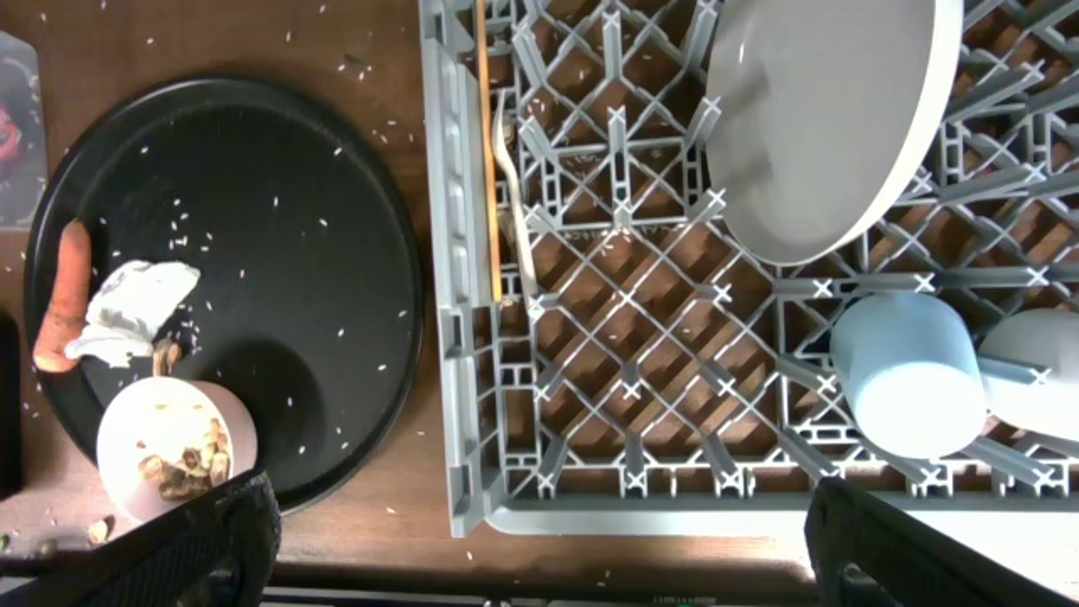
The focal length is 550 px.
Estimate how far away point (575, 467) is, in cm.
41.1
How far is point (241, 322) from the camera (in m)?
0.458
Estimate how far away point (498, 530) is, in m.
0.403
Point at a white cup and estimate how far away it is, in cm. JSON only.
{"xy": [904, 359], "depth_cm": 28.5}
